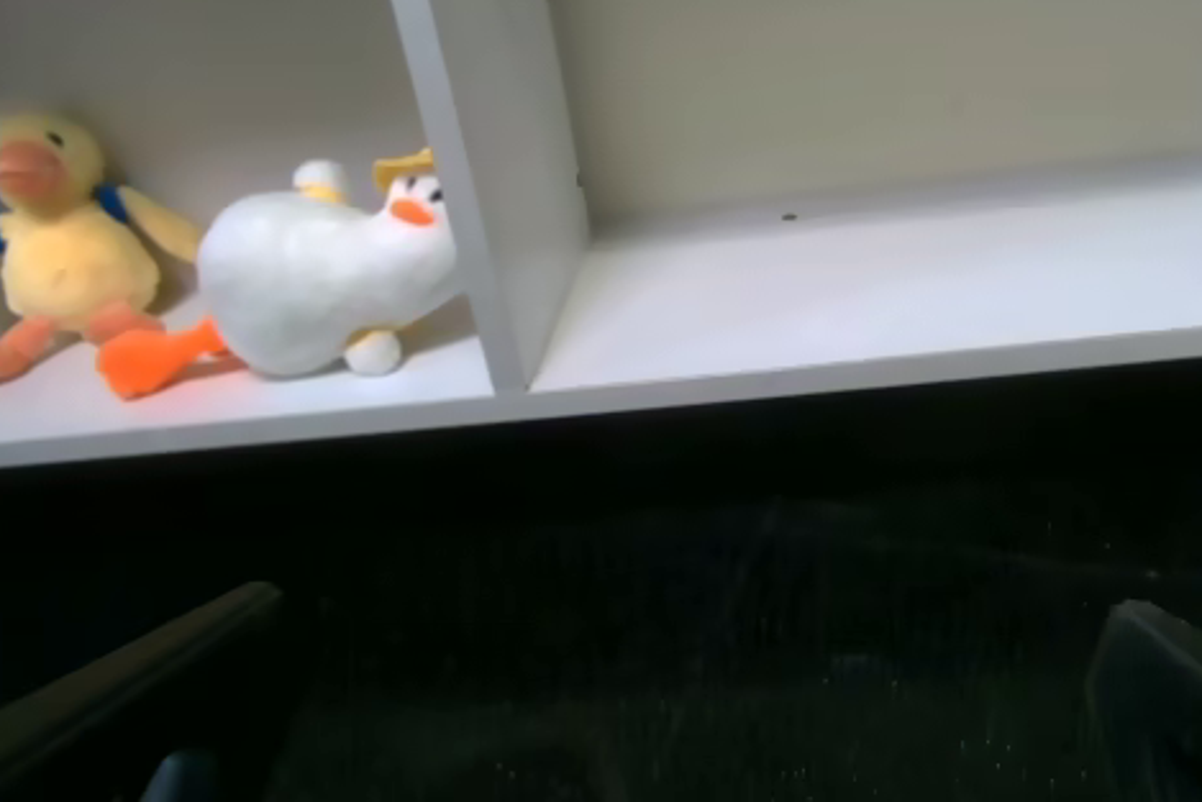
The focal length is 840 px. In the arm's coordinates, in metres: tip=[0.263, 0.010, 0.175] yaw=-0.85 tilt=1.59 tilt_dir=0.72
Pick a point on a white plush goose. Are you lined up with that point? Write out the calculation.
White plush goose: pixel (331, 278)
Spot straight below the gripper: below the image
Error right in the image ≈ -0.153 m
Error up in the image ≈ 0.225 m
Image right, in the arm's axes = (cos(yaw), sin(yaw)) = (cos(-0.85), sin(-0.85)) = (0.660, -0.751)
Image up, in the arm's axes = (-sin(yaw), cos(yaw)) = (0.751, 0.660)
Move = error right × image right + error up × image up = -0.153 × (0.660, -0.751) + 0.225 × (0.751, 0.660) = (0.068, 0.263) m
Goal = tip + move = (0.263, 0.010) + (0.068, 0.263) = (0.331, 0.273) m
Length of the move = √(0.068² + 0.263²) = 0.272 m
Lined up (within 0.02 m)? 0.272 ≥ 0.02, so no
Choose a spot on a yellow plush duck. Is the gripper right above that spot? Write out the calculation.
Yellow plush duck: pixel (37, 239)
Spot straight below the gripper: below the image
Error right in the image ≈ -0.323 m
Error up in the image ≈ 0.292 m
Image right, in the arm's axes = (cos(yaw), sin(yaw)) = (cos(-0.85), sin(-0.85)) = (0.660, -0.751)
Image up, in the arm's axes = (-sin(yaw), cos(yaw)) = (0.751, 0.660)
Move = error right × image right + error up × image up = -0.323 × (0.660, -0.751) + 0.292 × (0.751, 0.660) = (0.006, 0.435) m
Goal = tip + move = (0.263, 0.010) + (0.006, 0.435) = (0.269, 0.445) m
Length of the move = √(0.006² + 0.435²) = 0.435 m
Lined up (within 0.02 m)? 0.435 ≥ 0.02, so no
